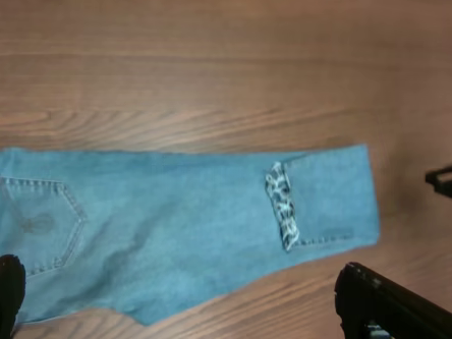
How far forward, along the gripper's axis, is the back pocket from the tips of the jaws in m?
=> ~0.271 m.
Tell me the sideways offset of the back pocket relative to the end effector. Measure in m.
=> 0.199 m left.
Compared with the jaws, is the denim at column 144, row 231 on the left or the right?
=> Left.
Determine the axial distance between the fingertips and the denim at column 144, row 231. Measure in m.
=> ~0.292 m.
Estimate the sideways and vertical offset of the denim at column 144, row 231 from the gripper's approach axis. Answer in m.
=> 0.053 m left and 0.221 m down.
